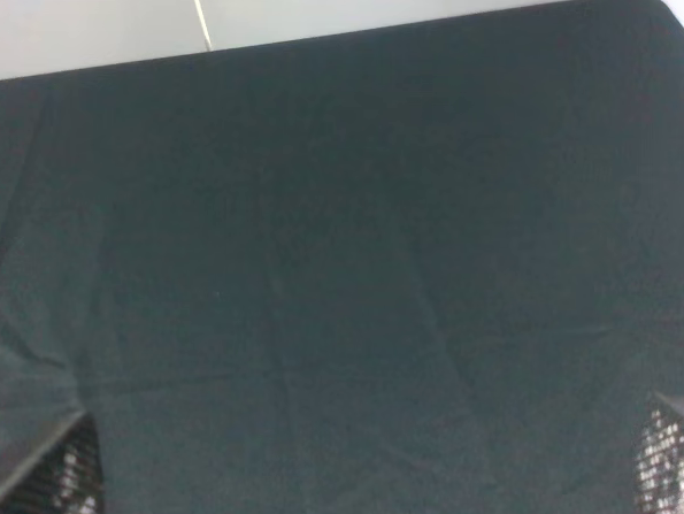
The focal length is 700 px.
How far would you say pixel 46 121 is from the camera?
60.6cm

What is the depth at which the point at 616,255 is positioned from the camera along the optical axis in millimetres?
460

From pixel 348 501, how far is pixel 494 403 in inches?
3.90

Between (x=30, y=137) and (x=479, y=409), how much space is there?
1.422ft

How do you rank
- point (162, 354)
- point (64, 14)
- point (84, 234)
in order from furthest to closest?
point (64, 14) → point (84, 234) → point (162, 354)

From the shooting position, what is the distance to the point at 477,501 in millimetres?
364

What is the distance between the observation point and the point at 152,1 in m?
0.649

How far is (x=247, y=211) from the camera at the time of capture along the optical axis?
0.519 metres

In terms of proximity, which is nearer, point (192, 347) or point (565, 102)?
point (192, 347)

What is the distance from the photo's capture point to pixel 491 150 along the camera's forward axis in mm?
541

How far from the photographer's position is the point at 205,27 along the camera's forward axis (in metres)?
0.671

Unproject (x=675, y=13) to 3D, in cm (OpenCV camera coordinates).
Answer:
(30.8, -22.6, 65.5)

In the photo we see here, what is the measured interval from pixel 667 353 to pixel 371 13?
16.69 inches

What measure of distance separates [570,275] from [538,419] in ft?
0.351

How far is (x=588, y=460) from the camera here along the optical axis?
373 millimetres

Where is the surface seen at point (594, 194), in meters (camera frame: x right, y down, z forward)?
(0.179, -0.044, 0.499)

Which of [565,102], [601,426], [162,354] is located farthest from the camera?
[565,102]

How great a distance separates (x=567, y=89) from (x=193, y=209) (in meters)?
0.320

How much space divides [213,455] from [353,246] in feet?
0.560

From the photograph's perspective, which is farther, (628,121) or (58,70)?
(58,70)

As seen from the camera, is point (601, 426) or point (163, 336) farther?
point (163, 336)

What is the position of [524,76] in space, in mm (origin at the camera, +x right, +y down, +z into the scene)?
(155, -154, 600)

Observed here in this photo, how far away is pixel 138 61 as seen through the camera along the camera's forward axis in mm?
662
